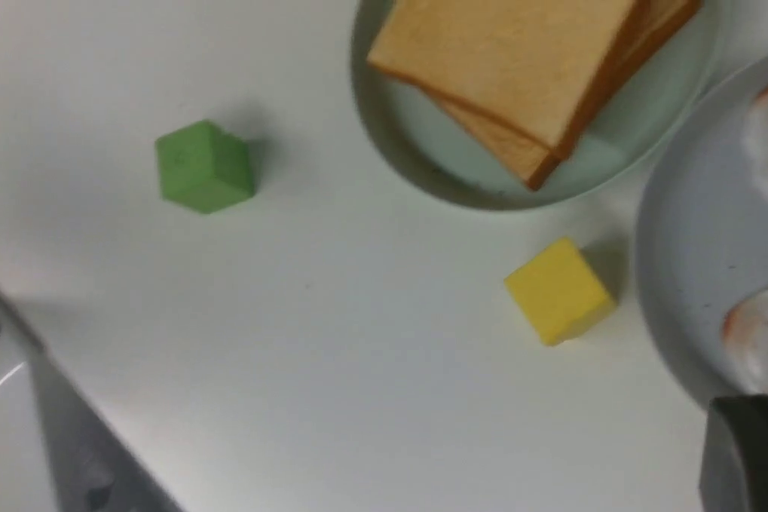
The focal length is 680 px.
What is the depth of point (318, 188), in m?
0.381
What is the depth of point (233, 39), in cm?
41.4
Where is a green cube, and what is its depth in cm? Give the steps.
Position in the image: (204, 155)
Opposite edges: (195, 124), (212, 212)
Size in the image = √((212 - 195)² + (212 - 124)²) = 90 px
Physical size ≈ 5.0 cm
Distance = focal length × physical size / size in the image = 680 × 5.0 / 90 = 37.8 cm
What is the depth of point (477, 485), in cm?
32.8
